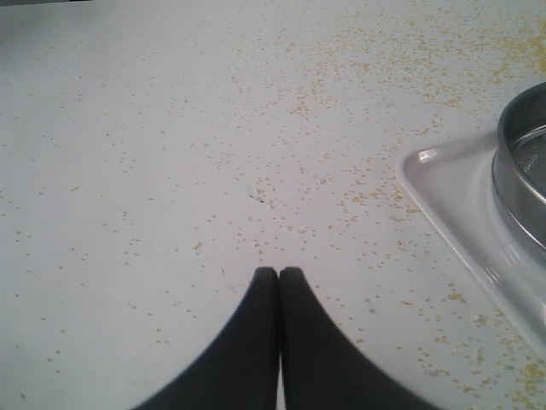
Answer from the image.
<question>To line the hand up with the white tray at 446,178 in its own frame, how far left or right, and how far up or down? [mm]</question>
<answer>right by 134mm; down by 38mm</answer>
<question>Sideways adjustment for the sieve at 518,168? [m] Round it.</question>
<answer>right by 0.15m</answer>
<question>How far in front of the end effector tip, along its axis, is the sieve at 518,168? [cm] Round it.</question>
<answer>15cm</answer>
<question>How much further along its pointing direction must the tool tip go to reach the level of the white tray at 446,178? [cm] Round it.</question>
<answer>21cm</answer>
